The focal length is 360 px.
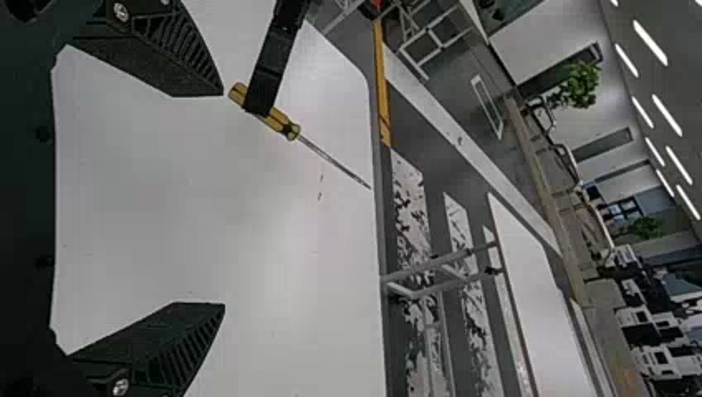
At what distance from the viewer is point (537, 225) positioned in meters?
5.24

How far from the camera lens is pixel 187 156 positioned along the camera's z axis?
1.359 feet

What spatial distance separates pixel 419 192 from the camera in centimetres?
263.3

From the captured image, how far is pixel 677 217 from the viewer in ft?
25.81

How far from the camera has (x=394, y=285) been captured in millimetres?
1787

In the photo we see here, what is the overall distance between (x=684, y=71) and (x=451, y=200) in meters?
5.26

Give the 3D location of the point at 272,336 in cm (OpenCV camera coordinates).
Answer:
(-9.5, 15.8, 40.4)

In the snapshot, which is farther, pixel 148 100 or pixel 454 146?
pixel 454 146

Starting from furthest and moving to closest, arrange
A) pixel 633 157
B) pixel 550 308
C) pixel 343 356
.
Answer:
pixel 633 157, pixel 550 308, pixel 343 356

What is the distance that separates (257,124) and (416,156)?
2.41 metres

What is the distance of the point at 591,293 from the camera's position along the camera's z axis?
5.55m

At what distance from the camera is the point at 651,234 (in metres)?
8.14

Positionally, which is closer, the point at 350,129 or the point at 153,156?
the point at 153,156

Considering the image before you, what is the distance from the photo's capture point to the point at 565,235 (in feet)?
19.10

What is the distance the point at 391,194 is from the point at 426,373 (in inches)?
40.97

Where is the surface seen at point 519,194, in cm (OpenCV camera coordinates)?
(232.9, -3.6, 514.5)

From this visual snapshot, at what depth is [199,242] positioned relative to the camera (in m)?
0.38

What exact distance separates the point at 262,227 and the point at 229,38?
1.015 ft

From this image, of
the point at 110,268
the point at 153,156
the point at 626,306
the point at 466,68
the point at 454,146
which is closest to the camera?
the point at 110,268

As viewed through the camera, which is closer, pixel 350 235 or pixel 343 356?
pixel 343 356

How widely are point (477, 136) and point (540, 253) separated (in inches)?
130.78

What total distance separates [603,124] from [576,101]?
5.740 feet

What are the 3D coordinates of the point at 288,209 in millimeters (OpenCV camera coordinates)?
(-95, 17, 506)
